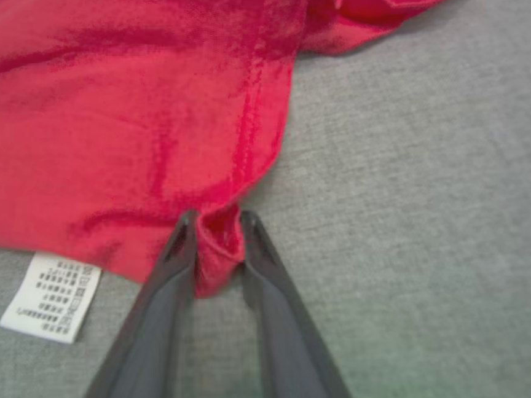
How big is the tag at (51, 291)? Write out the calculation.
Physical size ≈ 2.4 cm
Endpoints: (37, 336), (63, 258)
Size in the image = √((63 − 37)² + (336 − 258)²) = 82 px
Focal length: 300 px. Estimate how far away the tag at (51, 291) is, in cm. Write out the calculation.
Depth = focal length × physical size ÷ size in the image = 300 × 2.4 ÷ 82 = 8.8 cm
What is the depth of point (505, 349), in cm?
6.8
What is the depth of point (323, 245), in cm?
8.8
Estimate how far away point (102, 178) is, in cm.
10.1
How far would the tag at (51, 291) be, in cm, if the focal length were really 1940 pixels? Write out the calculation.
Depth = focal length × physical size ÷ size in the image = 1940 × 2.4 ÷ 82 = 56.8 cm
